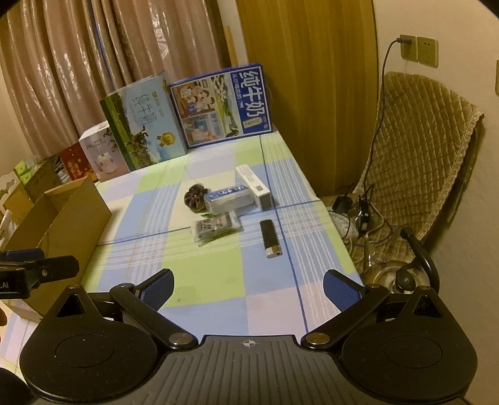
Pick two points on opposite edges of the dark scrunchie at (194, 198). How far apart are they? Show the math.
Real size ≈ 6.5 cm
Opposite edges: (195, 213), (197, 183)
Size in pixels = √((197 - 195)² + (213 - 183)²) = 30 px
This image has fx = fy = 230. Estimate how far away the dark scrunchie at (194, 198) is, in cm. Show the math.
Depth = focal length × real size / size in pixels = 230 × 6.5 / 30 = 49.8 cm
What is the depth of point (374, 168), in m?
0.828
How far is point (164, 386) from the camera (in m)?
0.039
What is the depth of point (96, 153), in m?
0.642
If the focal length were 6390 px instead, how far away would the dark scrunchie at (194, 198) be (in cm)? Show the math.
Depth = focal length × real size / size in pixels = 6390 × 6.5 / 30 = 1384.5 cm
